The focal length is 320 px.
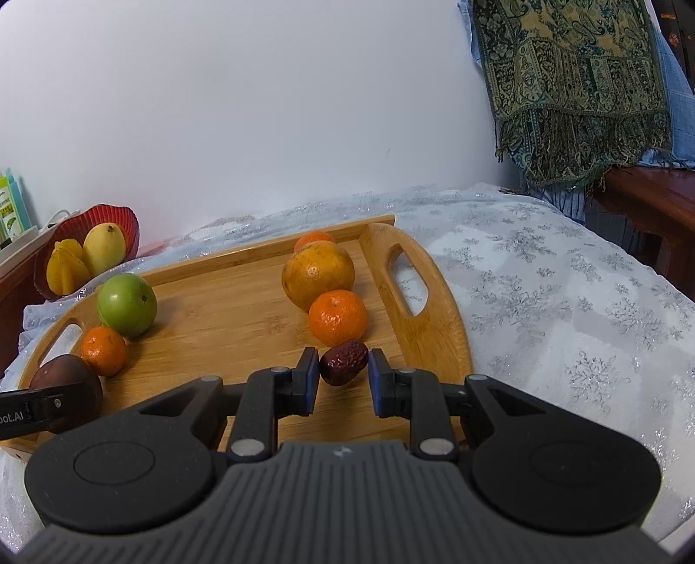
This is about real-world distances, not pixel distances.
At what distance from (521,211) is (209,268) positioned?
40.3cm

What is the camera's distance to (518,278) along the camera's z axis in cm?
24.8

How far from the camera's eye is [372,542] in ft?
0.113

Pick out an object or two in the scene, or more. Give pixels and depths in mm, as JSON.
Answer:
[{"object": "wrinkled date", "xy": [344, 361], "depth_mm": 139}, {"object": "tangerine", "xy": [337, 316], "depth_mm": 191}]

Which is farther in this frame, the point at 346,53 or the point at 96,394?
the point at 346,53

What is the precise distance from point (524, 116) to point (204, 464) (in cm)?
60.5

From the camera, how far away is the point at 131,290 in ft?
0.753

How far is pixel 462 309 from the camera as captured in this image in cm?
22.5

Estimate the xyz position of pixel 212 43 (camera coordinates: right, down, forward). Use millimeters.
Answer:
(-249, -440, 454)

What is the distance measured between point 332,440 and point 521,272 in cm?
21.4

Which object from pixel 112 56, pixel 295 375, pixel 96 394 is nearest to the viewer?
pixel 295 375

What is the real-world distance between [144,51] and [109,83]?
104 millimetres

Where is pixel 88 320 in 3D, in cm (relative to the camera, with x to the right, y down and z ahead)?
(-28.0, 4.7, 26.9)

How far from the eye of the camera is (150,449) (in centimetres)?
4.9

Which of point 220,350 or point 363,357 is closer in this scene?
point 363,357

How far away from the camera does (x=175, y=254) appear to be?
1.322 ft

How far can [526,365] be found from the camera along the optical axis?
0.559 feet

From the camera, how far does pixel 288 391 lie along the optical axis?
3.76 inches
